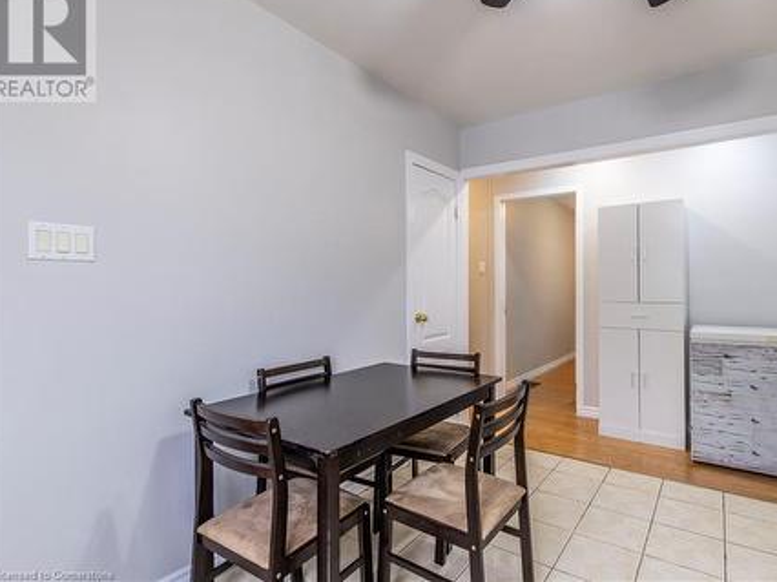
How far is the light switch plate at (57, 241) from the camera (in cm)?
135.7
